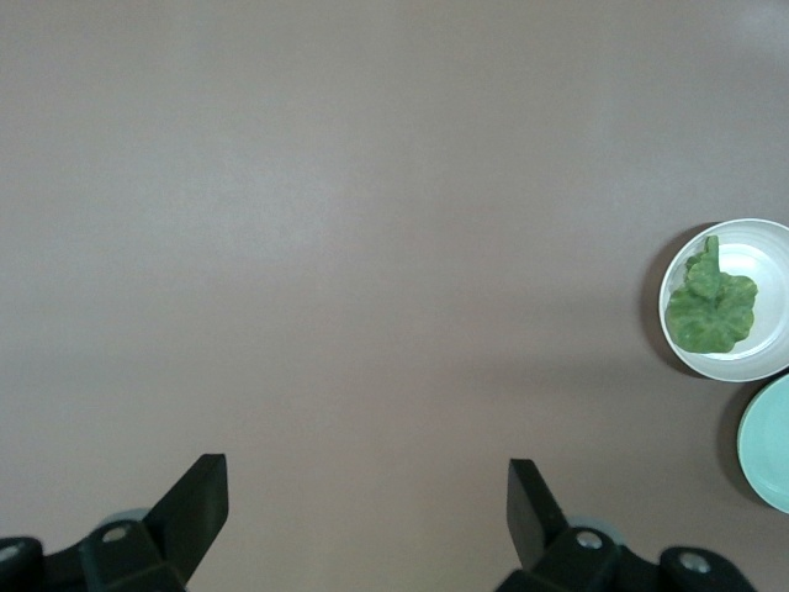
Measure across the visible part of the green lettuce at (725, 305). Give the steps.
Actual span ≈ 10.1 cm
Edges: (682, 285), (754, 318)
Apparent span = √((754 − 682)² + (318 − 285)²) = 79 px
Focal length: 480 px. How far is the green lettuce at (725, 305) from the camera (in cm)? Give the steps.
Depth = focal length × actual span / apparent span = 480 × 10.1 / 79 = 61.4 cm
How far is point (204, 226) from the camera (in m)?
0.612
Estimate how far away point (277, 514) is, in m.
0.651
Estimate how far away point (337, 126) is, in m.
0.592
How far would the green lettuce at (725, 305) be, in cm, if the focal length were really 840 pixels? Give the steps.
Depth = focal length × actual span / apparent span = 840 × 10.1 / 79 = 107.4 cm
